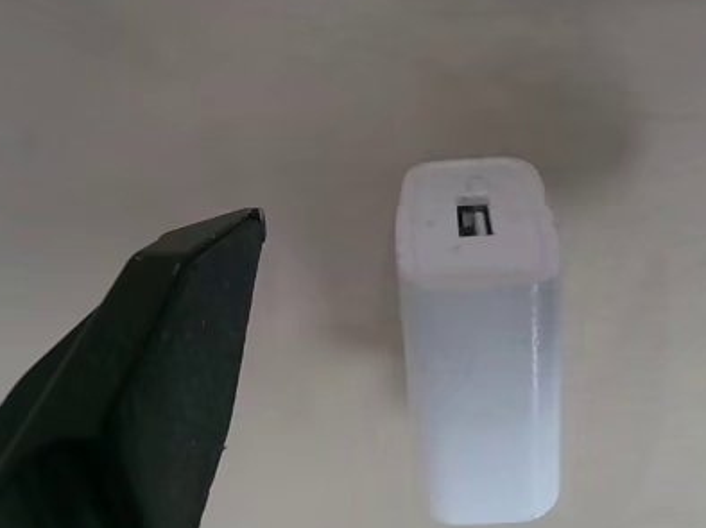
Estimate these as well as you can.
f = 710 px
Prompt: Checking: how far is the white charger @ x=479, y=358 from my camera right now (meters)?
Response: Looks like 0.097 m.

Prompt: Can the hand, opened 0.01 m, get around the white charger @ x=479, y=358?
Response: no

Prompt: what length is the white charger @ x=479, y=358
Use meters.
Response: Maybe 0.057 m.

